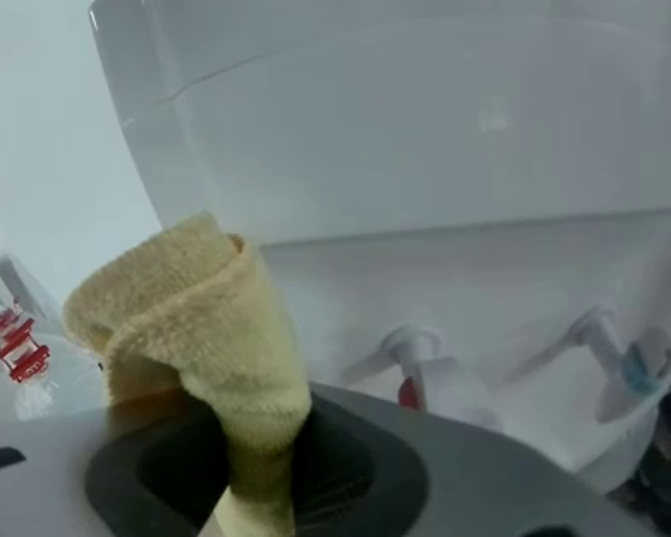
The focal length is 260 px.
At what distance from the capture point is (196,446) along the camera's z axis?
6.8cm

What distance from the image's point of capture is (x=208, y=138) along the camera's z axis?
287 millimetres

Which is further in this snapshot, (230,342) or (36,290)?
(36,290)

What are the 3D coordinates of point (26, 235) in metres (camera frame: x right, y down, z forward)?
(-0.932, -0.090, 0.438)

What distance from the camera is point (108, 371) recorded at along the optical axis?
59mm

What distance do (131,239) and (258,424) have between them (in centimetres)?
52.2

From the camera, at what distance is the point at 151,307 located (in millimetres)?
61

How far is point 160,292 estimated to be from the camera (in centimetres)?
6.2

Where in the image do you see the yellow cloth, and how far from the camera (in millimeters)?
(198,321), 63 millimeters

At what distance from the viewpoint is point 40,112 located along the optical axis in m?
0.256

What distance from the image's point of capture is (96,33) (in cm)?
20.5

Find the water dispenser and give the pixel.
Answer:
(447, 79)

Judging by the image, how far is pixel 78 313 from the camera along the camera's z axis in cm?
5.4

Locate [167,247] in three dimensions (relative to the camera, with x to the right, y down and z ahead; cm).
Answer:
(-4.7, -0.6, 6.3)

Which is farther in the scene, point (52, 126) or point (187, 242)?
point (52, 126)

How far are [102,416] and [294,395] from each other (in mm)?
63

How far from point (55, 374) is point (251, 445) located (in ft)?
2.148

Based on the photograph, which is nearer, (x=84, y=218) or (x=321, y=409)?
(x=321, y=409)

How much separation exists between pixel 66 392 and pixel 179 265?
2.197 ft
